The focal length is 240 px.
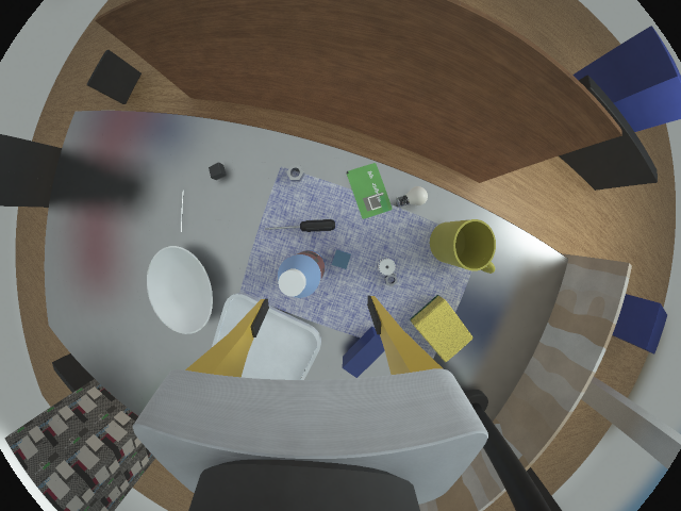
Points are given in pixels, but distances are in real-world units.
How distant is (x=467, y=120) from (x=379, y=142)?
0.48 m

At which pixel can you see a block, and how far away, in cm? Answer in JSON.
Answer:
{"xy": [363, 352], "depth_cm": 37.7}

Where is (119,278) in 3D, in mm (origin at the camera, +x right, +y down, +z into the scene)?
(-542, 56, 423)

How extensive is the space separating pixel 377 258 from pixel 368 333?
13.0cm

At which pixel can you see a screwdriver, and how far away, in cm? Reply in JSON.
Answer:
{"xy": [311, 226], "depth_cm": 38.6}

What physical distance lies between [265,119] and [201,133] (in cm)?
75.9

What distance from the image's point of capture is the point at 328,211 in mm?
400

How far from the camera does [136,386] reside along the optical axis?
1.483 ft

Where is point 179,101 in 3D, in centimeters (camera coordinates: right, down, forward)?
(-94.7, -90.4, 100.9)

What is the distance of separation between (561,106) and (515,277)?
0.43 meters

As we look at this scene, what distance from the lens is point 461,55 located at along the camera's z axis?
0.36 meters

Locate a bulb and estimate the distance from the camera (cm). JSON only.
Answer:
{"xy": [413, 197], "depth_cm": 36.9}

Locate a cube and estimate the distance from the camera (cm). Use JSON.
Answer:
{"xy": [341, 259], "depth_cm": 38.3}

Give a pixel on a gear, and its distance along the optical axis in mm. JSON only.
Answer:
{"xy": [388, 268], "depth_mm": 385}

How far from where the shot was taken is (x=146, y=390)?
451 mm

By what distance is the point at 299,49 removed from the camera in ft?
1.70

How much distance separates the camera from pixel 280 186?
15.67 inches

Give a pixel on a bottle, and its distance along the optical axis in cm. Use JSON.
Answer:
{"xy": [296, 279], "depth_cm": 26.8}

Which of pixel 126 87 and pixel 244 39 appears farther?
pixel 126 87

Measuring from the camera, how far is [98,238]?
0.42 metres

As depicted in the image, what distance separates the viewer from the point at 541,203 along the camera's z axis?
1028 mm

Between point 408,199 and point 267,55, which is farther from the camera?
point 267,55

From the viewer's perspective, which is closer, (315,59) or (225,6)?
(225,6)
